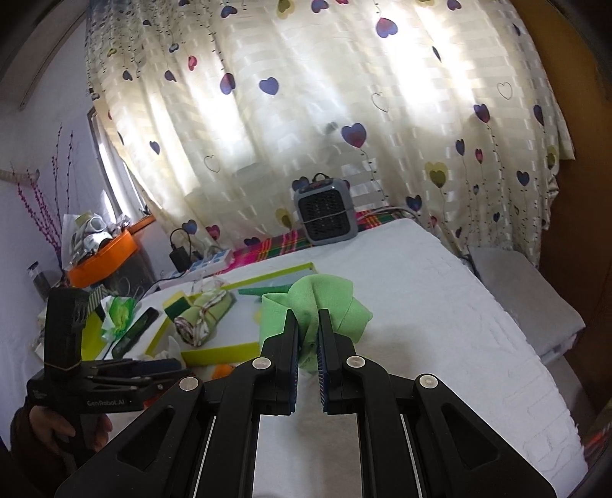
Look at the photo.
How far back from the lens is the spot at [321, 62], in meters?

0.423m

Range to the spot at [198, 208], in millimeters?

628mm

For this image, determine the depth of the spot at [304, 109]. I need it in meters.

0.491m

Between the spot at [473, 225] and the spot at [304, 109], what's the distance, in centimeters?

60.6cm

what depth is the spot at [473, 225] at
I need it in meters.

0.602m

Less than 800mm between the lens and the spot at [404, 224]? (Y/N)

Y

